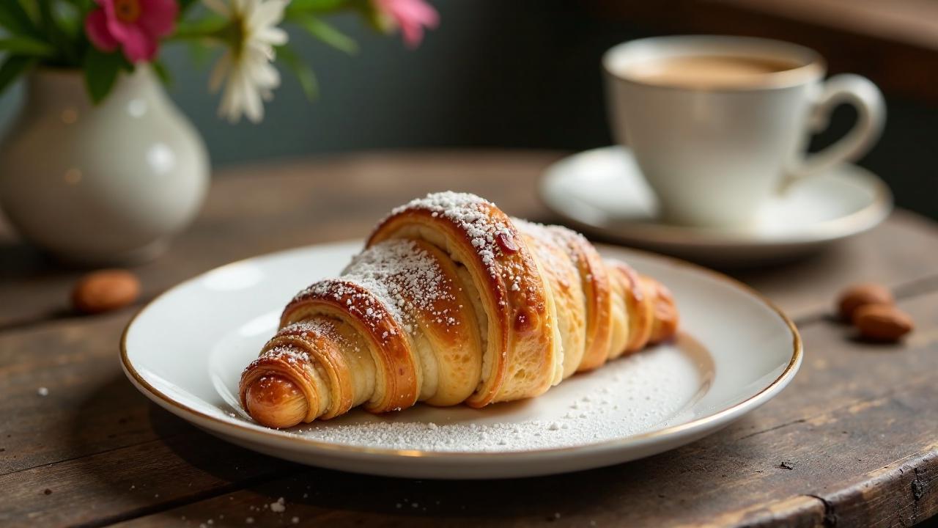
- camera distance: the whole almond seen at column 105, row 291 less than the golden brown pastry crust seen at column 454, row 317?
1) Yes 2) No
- 2) No
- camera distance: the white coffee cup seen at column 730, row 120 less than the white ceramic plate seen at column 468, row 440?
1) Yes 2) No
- 2) No
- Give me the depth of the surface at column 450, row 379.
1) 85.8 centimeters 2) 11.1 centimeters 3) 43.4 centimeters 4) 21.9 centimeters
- 3) 43.4 centimeters
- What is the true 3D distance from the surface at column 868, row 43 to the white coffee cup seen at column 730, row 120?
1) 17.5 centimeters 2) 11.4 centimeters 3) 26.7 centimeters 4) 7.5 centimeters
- 3) 26.7 centimeters
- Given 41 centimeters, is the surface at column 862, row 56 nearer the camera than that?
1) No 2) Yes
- 1) No
